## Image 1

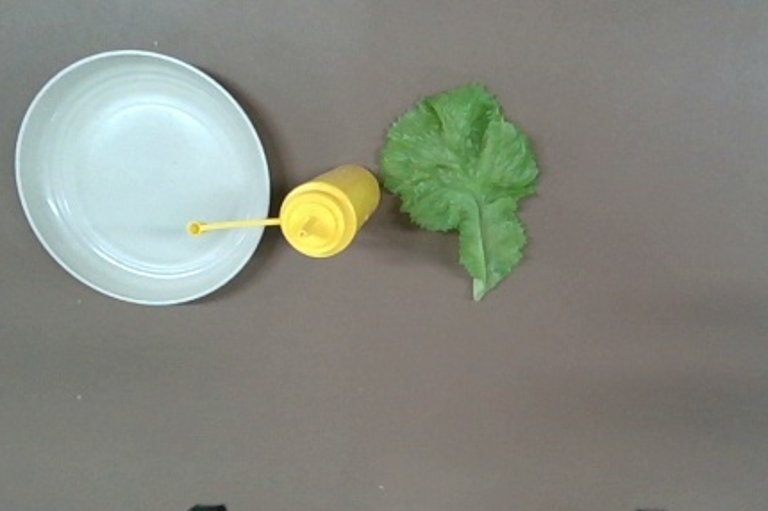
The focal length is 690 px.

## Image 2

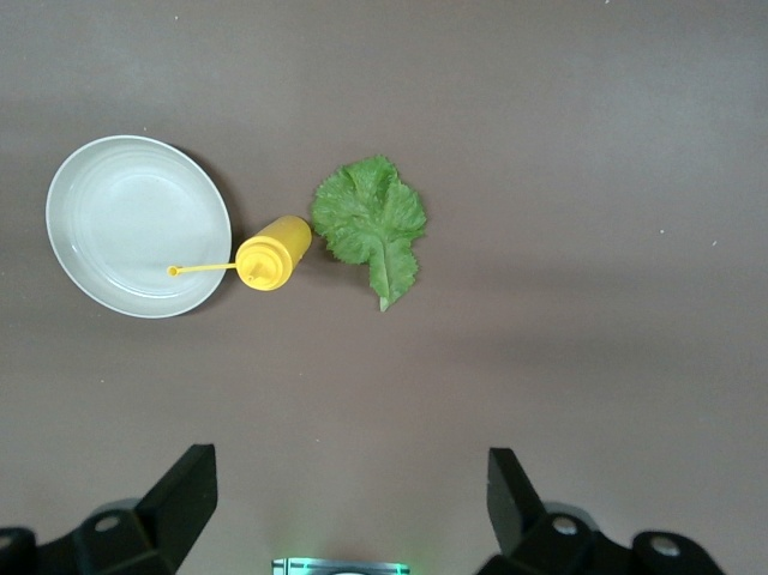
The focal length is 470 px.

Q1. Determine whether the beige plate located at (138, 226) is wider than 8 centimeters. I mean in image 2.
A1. Yes.

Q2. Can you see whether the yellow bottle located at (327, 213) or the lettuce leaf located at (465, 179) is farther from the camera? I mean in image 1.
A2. lettuce leaf

